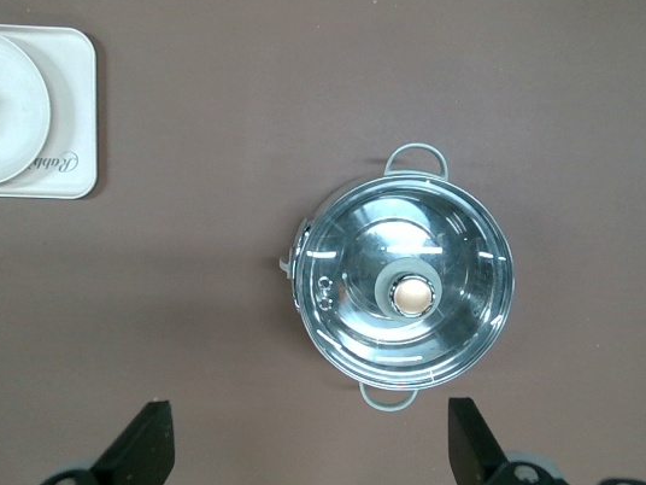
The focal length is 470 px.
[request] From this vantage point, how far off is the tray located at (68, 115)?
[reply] 24.6 inches from the camera.
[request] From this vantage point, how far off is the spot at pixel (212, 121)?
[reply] 24.5 inches from the camera.
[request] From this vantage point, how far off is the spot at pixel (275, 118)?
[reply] 24.4 inches from the camera.
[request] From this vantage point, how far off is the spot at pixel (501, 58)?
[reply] 23.8 inches from the camera.
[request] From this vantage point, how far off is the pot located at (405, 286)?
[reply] 18.1 inches from the camera.
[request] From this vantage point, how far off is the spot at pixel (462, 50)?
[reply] 23.8 inches from the camera.
